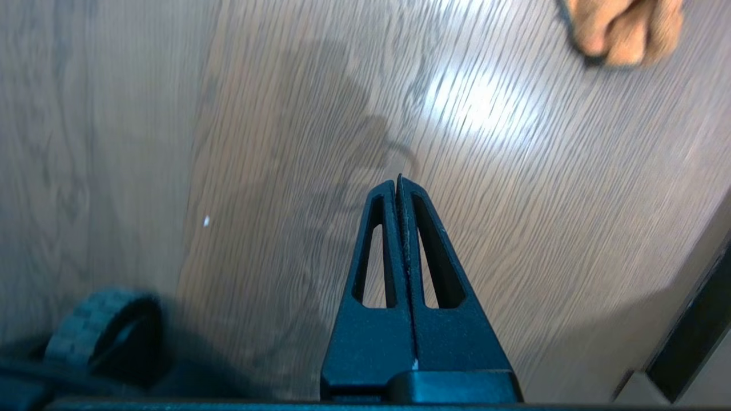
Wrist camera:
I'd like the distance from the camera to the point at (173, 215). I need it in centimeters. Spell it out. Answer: Forty-eight centimetres
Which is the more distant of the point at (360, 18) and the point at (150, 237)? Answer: The point at (150, 237)
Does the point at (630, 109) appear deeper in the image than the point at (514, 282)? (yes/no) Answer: No
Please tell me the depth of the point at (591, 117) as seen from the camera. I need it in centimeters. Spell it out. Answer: Forty centimetres
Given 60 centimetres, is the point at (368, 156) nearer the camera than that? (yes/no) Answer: Yes
